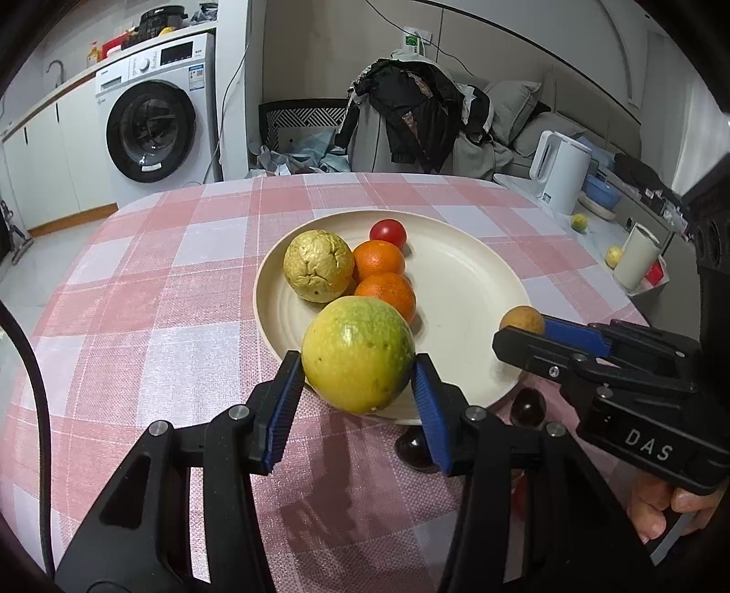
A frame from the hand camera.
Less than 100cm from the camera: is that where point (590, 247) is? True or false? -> true
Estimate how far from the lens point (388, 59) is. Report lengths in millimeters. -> Roughly 858mm.
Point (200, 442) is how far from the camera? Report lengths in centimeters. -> Roughly 6.3cm from the viewpoint.
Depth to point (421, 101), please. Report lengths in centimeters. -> About 76.8cm from the camera.
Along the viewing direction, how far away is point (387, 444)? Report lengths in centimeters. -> It's 13.0cm away.
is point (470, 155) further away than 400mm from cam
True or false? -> true
